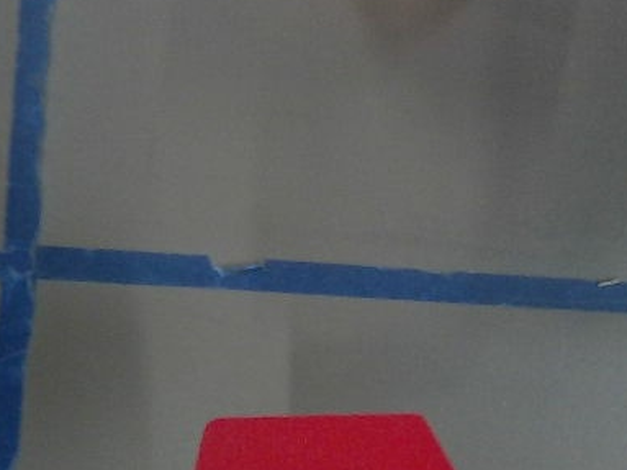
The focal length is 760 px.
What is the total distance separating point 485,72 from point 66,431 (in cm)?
16.8

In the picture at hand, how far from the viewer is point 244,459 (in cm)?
14.4

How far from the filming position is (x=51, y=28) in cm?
21.7

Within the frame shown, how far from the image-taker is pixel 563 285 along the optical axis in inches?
9.77

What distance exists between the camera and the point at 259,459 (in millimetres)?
144

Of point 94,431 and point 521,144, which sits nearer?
point 94,431

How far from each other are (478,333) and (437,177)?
2.00 inches

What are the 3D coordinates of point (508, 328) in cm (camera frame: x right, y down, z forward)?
(6.2, 3.0, 24.5)

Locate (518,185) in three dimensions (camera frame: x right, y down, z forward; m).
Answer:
(0.064, -0.015, 0.244)

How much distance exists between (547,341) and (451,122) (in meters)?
0.08

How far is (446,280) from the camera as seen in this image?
0.24 meters

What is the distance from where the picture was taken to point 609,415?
9.93 inches

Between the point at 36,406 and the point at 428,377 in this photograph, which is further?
the point at 428,377

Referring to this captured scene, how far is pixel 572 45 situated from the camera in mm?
246

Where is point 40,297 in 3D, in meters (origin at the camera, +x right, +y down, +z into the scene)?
(-0.080, 0.018, 0.217)

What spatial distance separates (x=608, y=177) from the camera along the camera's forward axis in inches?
9.83

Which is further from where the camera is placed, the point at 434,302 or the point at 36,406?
the point at 434,302

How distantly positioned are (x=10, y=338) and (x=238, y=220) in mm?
76

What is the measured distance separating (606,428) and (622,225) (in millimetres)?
66

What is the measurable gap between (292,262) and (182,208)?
37 millimetres

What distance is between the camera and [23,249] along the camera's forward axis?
21.6 centimetres
